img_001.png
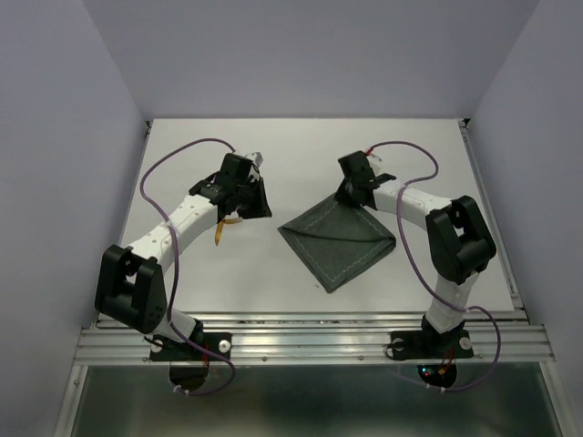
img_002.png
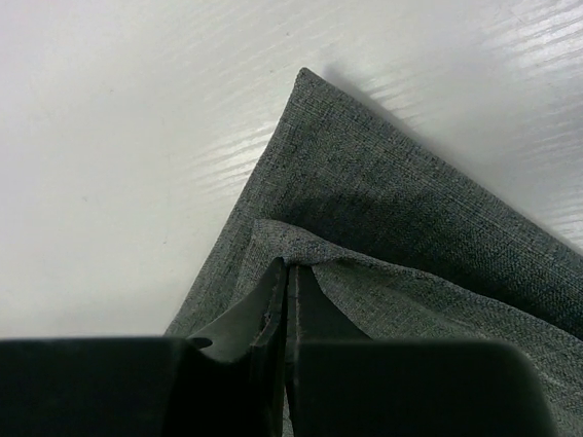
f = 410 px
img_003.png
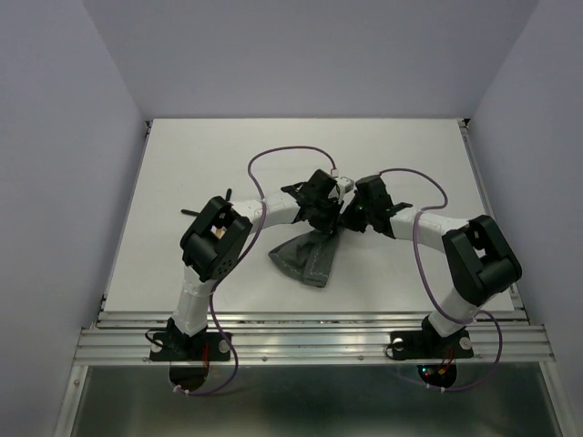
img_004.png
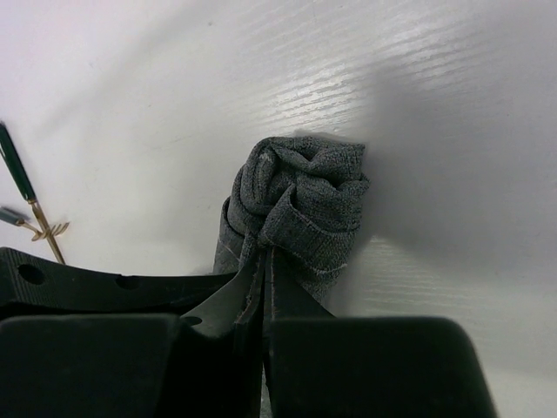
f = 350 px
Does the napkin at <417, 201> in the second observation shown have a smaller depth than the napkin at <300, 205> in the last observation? nope
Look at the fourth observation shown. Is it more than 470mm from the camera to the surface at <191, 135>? nope
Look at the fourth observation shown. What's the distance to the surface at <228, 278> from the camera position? 150mm
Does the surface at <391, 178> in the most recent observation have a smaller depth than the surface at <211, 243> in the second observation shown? yep
